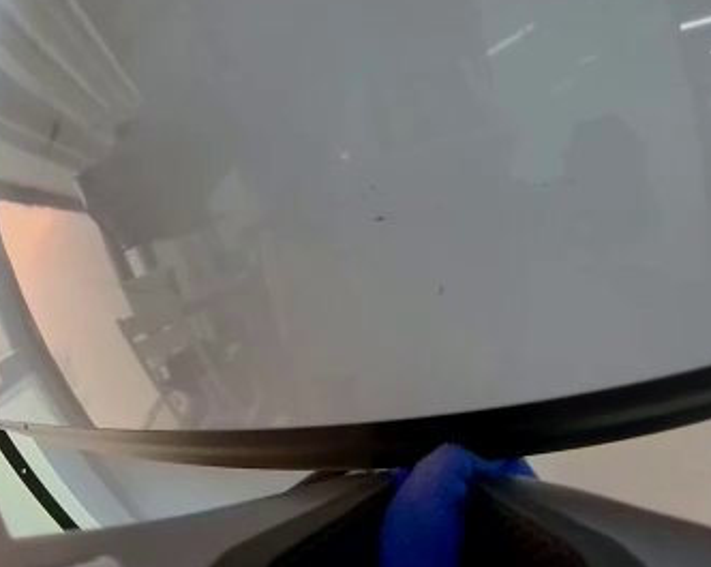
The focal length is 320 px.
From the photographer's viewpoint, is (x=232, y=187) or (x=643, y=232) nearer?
(x=643, y=232)

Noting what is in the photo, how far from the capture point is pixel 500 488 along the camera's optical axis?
7.4 centimetres

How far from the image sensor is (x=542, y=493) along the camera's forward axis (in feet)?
0.21

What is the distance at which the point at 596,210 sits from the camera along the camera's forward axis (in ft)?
0.19

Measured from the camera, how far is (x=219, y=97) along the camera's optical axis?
0.08 meters

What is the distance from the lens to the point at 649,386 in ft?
0.22

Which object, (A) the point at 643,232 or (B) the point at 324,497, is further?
(B) the point at 324,497

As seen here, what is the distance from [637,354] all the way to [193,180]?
132 millimetres

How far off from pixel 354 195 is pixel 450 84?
0.109 feet

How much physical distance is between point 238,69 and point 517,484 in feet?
0.45

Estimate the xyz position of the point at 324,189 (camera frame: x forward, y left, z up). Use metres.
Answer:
(0.079, 0.008, 0.023)

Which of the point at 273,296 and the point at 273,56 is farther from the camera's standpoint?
the point at 273,296

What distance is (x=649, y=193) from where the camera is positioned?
0.05 metres

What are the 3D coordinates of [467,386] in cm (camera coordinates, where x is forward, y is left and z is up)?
(8.9, -3.3, -3.1)

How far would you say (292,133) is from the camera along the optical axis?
0.08m

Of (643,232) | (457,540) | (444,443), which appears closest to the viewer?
(643,232)

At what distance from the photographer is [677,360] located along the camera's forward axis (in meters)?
0.06

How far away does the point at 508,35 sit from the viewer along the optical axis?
0.179 feet

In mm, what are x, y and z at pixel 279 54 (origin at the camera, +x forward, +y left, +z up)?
(73, 21, 56)

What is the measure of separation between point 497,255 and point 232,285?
0.248 feet

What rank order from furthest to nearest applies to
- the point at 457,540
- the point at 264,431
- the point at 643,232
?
the point at 264,431, the point at 457,540, the point at 643,232

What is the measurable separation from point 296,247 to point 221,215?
2.5 cm

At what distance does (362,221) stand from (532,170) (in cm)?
4.1
